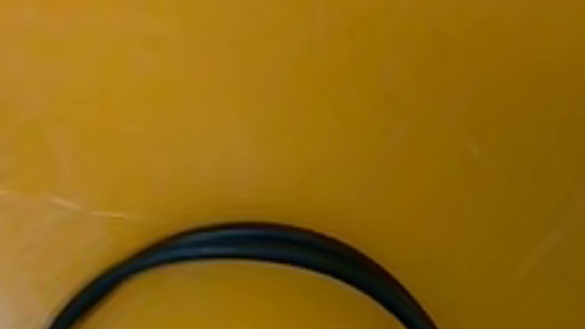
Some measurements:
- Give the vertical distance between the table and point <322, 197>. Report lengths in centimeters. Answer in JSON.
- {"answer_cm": 0.0}
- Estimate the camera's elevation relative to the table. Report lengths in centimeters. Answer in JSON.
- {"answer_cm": 8.3}
